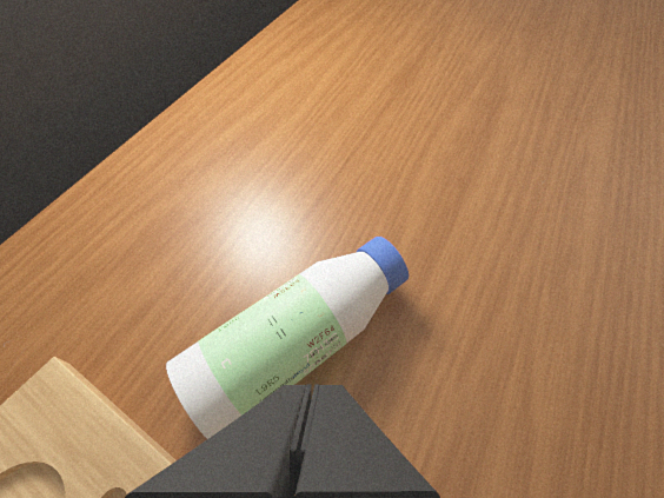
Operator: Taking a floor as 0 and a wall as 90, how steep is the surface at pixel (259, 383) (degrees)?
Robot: 51 degrees
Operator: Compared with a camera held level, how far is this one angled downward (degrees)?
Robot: 58 degrees
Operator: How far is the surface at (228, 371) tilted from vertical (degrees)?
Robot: 72 degrees
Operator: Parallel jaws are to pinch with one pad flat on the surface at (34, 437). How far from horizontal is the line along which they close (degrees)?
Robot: 90 degrees
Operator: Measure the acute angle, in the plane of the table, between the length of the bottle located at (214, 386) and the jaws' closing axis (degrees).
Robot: 39 degrees
